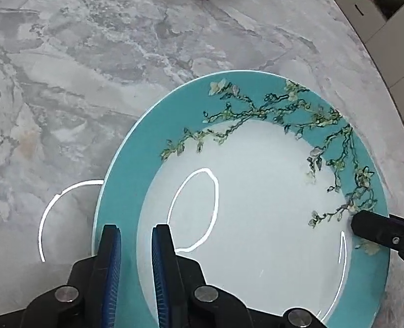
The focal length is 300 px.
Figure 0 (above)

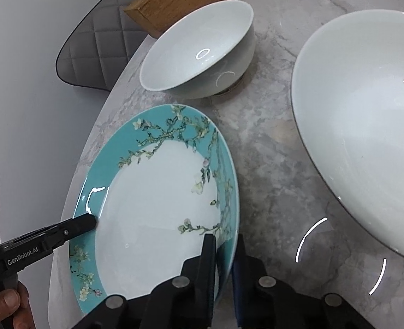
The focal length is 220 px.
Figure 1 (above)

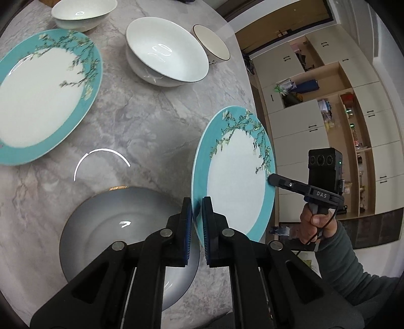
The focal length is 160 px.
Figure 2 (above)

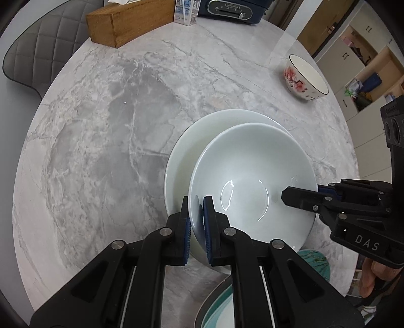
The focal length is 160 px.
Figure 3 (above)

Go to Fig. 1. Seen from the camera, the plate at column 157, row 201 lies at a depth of 0.187 meters.
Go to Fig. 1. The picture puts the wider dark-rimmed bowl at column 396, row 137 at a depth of 0.103 meters.
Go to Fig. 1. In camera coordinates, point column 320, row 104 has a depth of 0.098 meters.
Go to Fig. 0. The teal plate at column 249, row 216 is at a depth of 0.181 meters.
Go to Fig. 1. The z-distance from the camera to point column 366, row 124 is 0.119 meters.
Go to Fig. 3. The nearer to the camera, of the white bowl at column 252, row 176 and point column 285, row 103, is the white bowl at column 252, row 176.
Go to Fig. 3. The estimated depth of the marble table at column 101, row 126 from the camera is 0.194 meters.
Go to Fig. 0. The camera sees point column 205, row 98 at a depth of 0.171 meters.
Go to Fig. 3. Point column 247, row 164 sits 0.154 meters from the camera.
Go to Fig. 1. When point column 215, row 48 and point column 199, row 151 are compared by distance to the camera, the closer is point column 199, row 151.
